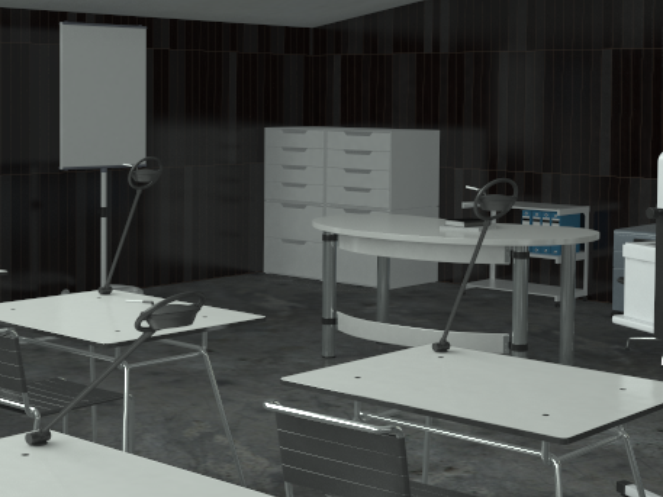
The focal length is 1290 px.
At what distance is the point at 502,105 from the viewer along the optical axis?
9.37 m

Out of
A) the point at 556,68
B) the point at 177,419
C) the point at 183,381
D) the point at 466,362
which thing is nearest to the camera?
the point at 466,362

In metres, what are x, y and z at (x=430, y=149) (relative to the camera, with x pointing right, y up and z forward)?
(0.74, 0.75, 9.68)

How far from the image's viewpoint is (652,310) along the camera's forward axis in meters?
4.34

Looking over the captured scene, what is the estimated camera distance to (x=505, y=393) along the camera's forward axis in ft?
11.2

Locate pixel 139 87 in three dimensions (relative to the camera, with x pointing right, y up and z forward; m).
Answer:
(-1.30, 1.09, 8.68)

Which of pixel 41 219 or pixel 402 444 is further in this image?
pixel 41 219

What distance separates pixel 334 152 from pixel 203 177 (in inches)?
39.9

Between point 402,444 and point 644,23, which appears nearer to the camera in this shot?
point 402,444

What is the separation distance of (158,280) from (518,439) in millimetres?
4622

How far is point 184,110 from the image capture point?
956 centimetres

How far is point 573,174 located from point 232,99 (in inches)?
106

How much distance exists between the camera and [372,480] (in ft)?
9.89

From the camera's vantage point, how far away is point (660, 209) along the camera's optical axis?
13.7 feet

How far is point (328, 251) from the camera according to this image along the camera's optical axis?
22.8ft

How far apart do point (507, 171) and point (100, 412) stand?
4.45 metres

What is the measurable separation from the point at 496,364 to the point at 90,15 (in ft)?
19.2

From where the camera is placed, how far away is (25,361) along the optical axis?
6.88 metres

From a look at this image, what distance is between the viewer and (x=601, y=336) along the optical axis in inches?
304

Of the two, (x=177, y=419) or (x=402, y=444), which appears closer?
(x=402, y=444)

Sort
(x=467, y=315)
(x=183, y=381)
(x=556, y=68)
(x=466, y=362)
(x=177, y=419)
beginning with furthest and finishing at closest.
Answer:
(x=556, y=68), (x=467, y=315), (x=183, y=381), (x=177, y=419), (x=466, y=362)

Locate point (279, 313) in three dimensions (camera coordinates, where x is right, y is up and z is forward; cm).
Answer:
(-34, -42, 843)

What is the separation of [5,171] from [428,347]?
5126mm
